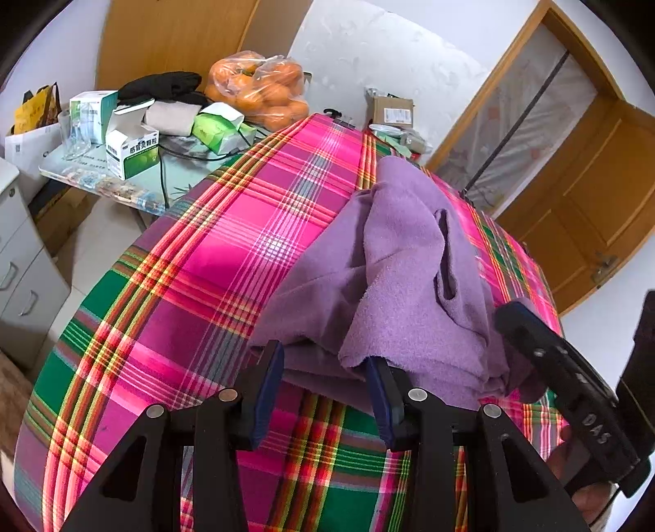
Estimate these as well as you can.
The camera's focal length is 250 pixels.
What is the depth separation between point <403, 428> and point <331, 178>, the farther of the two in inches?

around 9.4 inches

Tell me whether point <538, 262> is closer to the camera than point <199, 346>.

no

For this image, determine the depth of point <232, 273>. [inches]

around 7.0 inches

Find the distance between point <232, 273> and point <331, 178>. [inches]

around 7.7 inches

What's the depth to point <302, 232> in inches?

around 9.0 inches

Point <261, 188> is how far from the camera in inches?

around 9.6 inches

